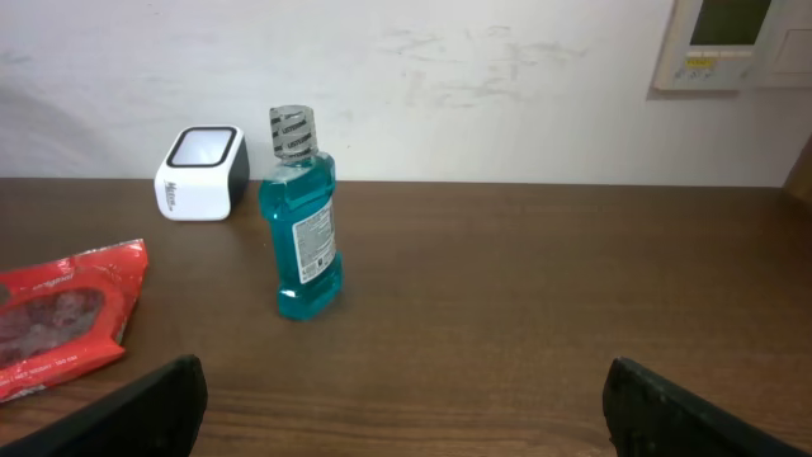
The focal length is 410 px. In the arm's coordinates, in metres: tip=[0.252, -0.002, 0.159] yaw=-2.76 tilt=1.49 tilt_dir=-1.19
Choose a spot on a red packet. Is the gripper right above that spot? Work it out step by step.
Red packet: at (66, 310)
Spot straight below the gripper: below the image
Offset right in the image ≈ -0.306 m
Offset up in the image ≈ 0.219 m
Image right, in the arm's axes = (cos(yaw), sin(yaw)) = (cos(-2.76), sin(-2.76)) = (-0.928, -0.372)
Image up, in the arm's axes = (-sin(yaw), cos(yaw)) = (0.372, -0.928)
Move = offset right · image right + offset up · image up = -0.306 · (-0.928, -0.372) + 0.219 · (0.372, -0.928) = (0.365, -0.089) m
New position = tip + move = (0.252, -0.002) + (0.365, -0.089) = (0.617, -0.091) m
Length of the move = √(0.365² + (-0.089)²) = 0.376 m
Lined up (within 0.02 m)? 0.376 ≥ 0.02, so no
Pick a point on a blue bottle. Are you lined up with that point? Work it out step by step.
Blue bottle: at (297, 188)
Spot straight below the gripper: below the image
Offset right in the image ≈ -0.078 m
Offset up in the image ≈ 0.211 m
Image right, in the arm's axes = (cos(yaw), sin(yaw)) = (cos(-2.76), sin(-2.76)) = (-0.928, -0.372)
Image up, in the arm's axes = (-sin(yaw), cos(yaw)) = (0.372, -0.928)
Move = offset right · image right + offset up · image up = -0.078 · (-0.928, -0.372) + 0.211 · (0.372, -0.928) = (0.151, -0.167) m
New position = tip + move = (0.252, -0.002) + (0.151, -0.167) = (0.403, -0.169) m
Length of the move = √(0.151² + (-0.167)²) = 0.225 m
Lined up (within 0.02 m)? 0.225 ≥ 0.02, so no
